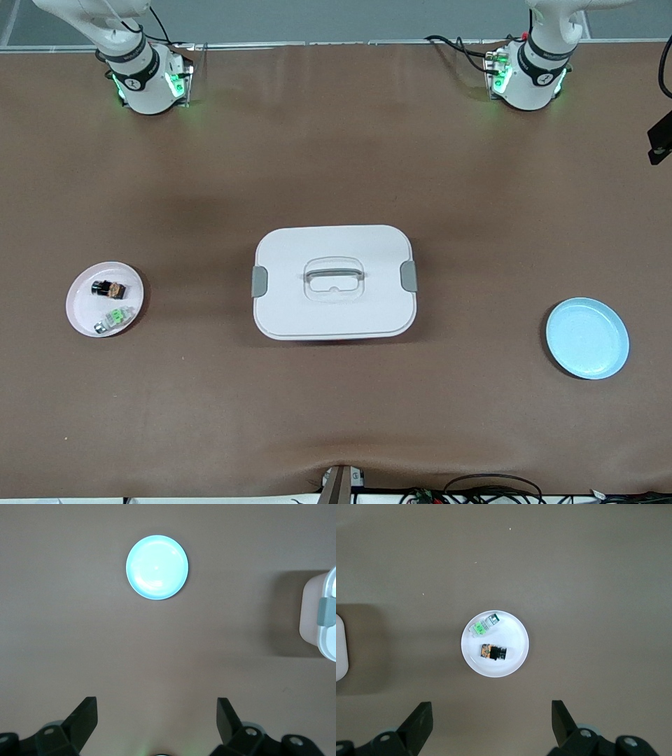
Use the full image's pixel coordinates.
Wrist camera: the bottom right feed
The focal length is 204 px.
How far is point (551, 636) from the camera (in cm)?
57.0
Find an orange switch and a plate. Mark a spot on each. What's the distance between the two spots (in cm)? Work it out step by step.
Orange switch: at (494, 652), depth ~ 54.4 cm
Plate: at (514, 658), depth ~ 56.9 cm
Difference across the image ~ 5.9 cm
Depth difference = 56.9 - 54.4 = 2.5 cm
Total distance = sqrt(difference across the image**2 + depth difference**2) = sqrt(5.9**2 + 2.5**2) = 6.4 cm
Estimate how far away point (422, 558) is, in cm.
54.7
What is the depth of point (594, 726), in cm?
59.2
